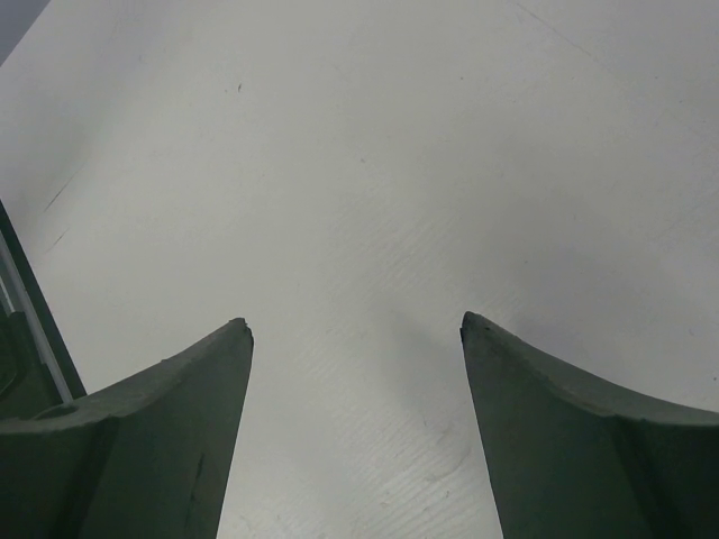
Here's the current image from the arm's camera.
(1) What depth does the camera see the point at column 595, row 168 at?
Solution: About 24.8 centimeters.
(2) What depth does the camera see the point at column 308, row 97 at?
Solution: About 33.0 centimeters.
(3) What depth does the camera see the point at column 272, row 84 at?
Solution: About 34.5 centimeters.
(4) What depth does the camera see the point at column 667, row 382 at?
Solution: About 22.0 centimeters.
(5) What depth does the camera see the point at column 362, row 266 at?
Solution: About 29.2 centimeters.
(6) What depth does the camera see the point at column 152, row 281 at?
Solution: About 36.1 centimeters.
